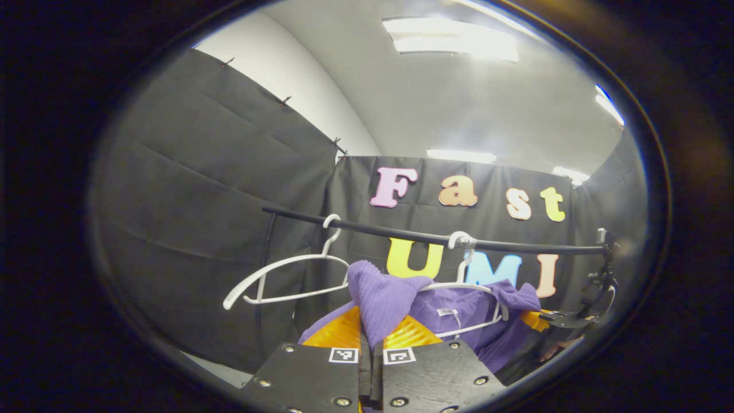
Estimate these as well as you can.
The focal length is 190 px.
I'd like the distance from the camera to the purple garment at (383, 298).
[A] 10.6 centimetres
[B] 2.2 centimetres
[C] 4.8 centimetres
A
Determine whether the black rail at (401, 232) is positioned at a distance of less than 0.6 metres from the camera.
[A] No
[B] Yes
B
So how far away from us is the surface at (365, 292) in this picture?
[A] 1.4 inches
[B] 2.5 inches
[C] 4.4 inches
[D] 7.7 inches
C
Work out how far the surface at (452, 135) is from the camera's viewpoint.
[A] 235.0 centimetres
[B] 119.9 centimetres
A
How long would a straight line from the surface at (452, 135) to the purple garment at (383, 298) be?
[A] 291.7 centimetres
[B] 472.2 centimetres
A
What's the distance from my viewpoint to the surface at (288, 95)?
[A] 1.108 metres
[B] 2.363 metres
A
